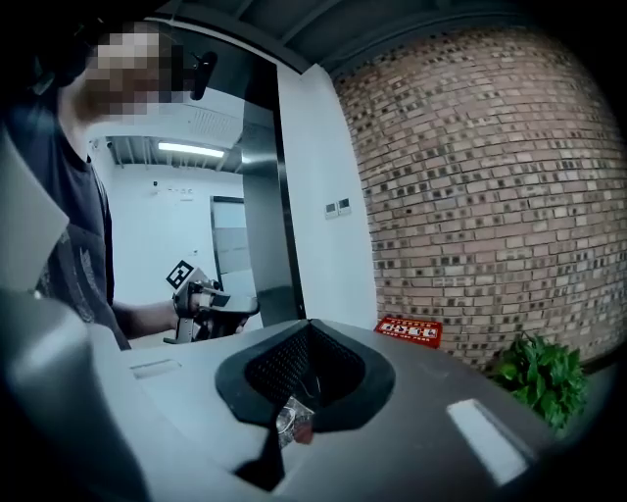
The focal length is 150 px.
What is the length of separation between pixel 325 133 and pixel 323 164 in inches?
10.47

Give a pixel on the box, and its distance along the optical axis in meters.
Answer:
(409, 331), 0.669 meters

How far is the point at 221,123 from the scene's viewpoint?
1.330m

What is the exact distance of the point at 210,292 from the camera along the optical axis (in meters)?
0.221

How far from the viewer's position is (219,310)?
0.210 meters

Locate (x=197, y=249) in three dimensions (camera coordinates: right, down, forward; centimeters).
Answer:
(-239.8, 7.4, 260.4)

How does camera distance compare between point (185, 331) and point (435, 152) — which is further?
point (435, 152)

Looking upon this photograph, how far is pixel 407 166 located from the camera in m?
0.741

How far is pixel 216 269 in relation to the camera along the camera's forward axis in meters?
2.833

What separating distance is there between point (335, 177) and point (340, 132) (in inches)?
16.13

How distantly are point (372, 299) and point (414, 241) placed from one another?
46.6cm

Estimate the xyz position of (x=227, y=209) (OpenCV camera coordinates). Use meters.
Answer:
(-2.008, -0.857, 3.138)

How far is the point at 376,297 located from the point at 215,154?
3097 mm

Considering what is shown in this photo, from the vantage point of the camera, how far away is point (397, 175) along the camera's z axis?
2.588 ft

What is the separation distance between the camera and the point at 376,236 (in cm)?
92.2

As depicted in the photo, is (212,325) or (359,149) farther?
(359,149)

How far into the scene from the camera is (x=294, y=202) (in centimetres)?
73.1

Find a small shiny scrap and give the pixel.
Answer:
[293, 424]

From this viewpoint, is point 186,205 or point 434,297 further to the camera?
point 186,205
